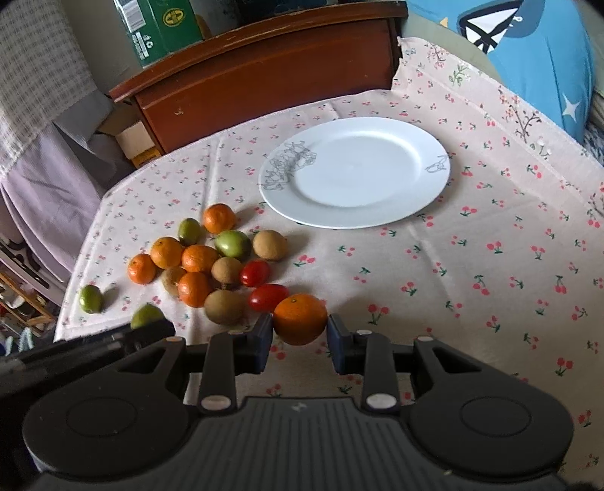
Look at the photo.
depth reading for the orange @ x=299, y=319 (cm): 13
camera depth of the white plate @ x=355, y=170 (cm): 29
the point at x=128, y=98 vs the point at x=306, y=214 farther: point at x=128, y=98
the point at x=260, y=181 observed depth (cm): 30
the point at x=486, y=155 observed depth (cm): 26
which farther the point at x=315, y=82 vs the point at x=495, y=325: point at x=315, y=82
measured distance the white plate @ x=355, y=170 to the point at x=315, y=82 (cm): 22
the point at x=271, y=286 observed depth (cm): 21
